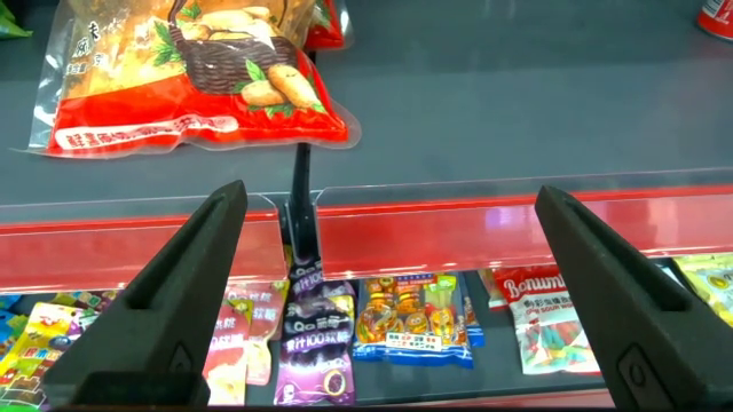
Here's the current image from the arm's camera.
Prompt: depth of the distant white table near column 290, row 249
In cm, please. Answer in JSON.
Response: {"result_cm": null}

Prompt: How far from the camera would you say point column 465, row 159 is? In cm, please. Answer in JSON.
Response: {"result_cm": 21.8}

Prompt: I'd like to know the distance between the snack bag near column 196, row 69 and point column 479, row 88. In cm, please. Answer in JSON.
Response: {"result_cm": 18.5}

